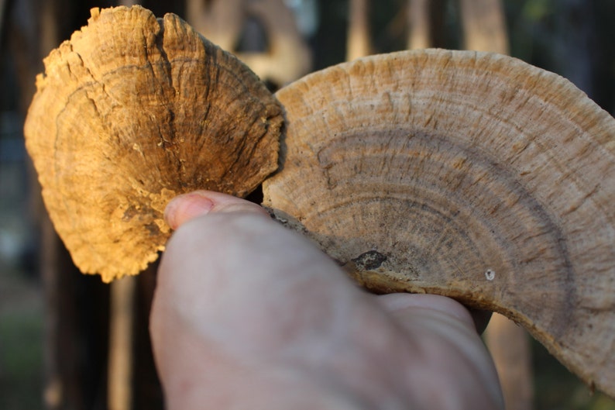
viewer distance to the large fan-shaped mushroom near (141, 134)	21.6 cm
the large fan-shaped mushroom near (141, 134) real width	6.5 cm
